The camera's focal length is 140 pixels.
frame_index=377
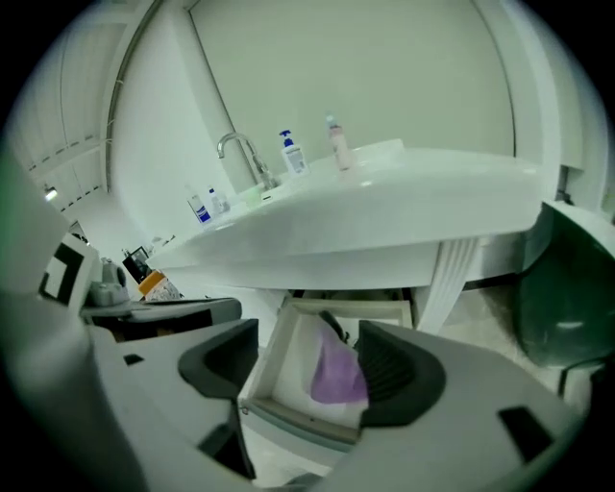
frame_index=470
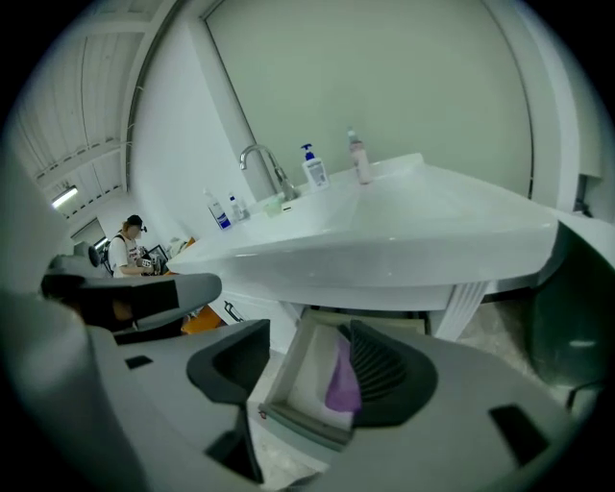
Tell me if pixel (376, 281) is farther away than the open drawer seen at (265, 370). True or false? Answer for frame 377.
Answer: false
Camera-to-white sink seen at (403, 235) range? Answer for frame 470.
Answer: about 8.8 centimeters
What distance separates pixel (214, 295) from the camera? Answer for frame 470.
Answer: about 10.6 centimeters
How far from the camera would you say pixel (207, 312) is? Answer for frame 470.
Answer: about 88.0 centimeters
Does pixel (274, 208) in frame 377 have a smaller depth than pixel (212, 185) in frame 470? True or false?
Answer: true
